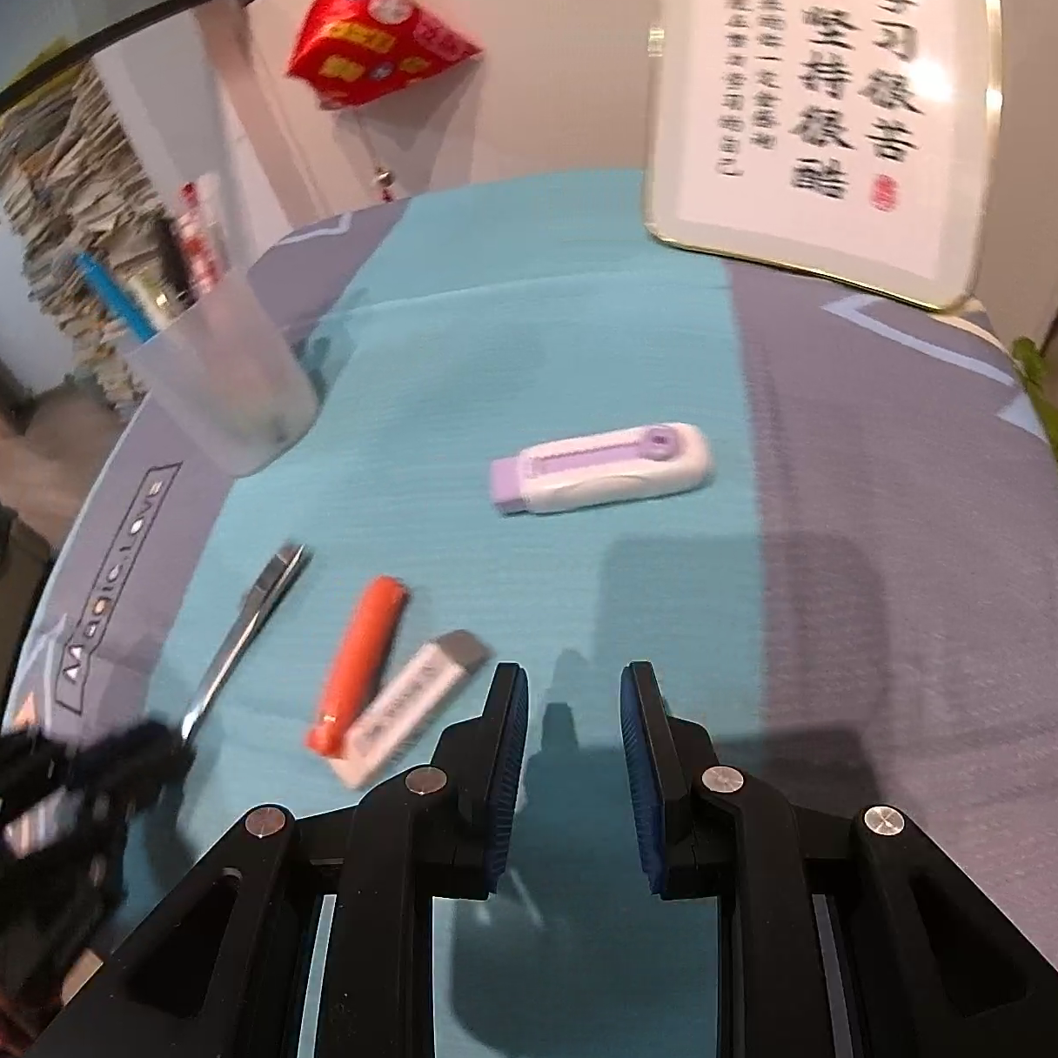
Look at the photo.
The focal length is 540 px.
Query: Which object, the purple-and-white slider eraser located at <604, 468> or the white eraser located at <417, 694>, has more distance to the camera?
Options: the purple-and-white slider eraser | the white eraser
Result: the purple-and-white slider eraser
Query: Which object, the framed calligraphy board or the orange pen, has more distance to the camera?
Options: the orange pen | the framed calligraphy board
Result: the framed calligraphy board
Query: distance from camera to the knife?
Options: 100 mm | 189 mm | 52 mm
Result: 189 mm
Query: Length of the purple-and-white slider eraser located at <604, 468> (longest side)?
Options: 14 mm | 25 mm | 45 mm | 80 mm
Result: 80 mm
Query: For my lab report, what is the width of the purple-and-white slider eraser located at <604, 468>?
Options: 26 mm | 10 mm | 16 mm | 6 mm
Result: 26 mm
